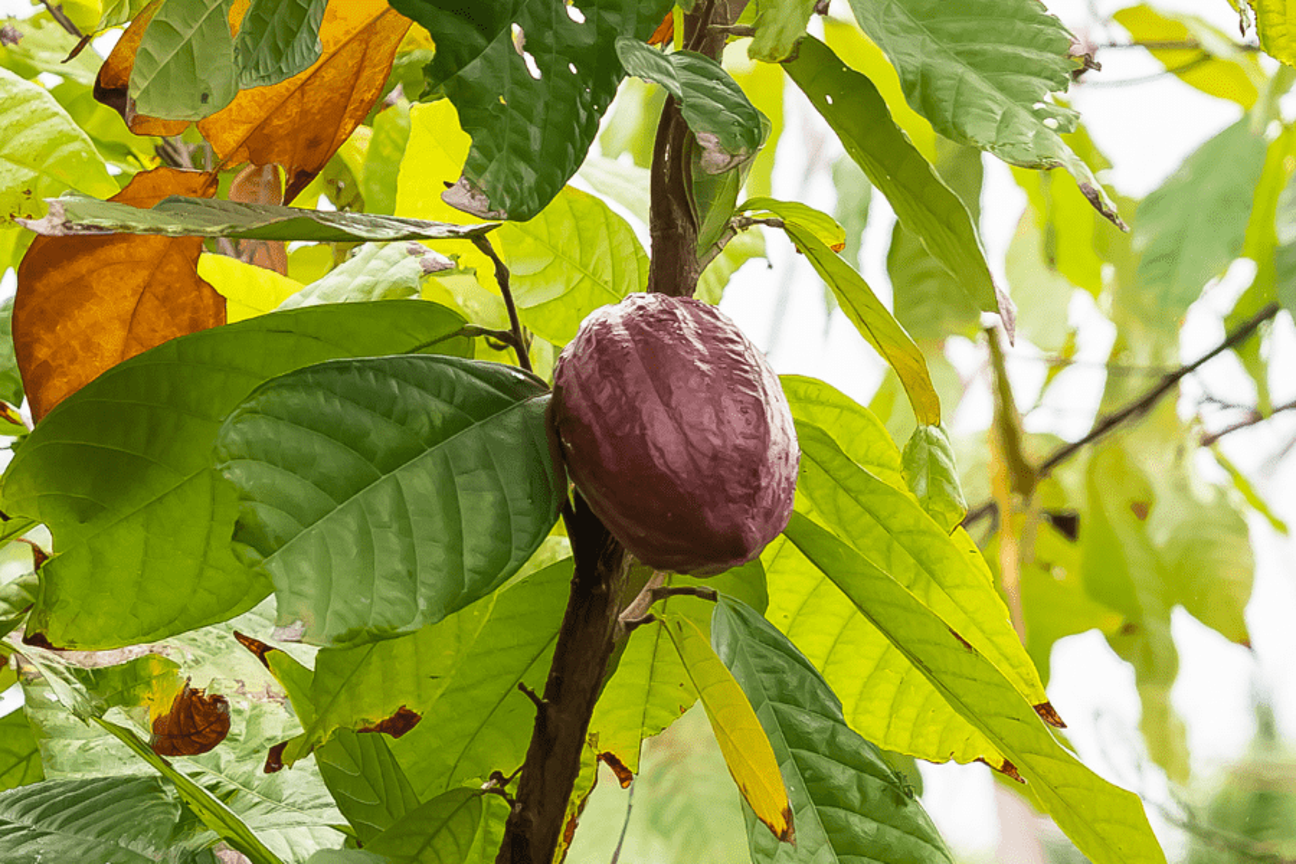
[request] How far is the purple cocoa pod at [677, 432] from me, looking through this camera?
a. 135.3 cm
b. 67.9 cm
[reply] b.
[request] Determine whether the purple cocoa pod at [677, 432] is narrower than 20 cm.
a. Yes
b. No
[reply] a.
